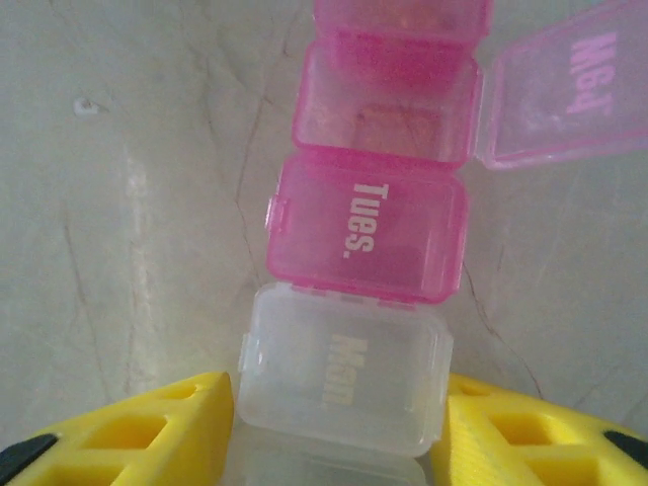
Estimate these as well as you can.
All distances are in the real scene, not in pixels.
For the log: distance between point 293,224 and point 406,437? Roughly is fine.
5 cm
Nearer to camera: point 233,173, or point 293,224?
point 293,224
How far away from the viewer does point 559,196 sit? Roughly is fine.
10 cm
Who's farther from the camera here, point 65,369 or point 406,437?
point 65,369
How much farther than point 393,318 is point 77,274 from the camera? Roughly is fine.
3 cm
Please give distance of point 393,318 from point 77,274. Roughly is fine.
9 cm
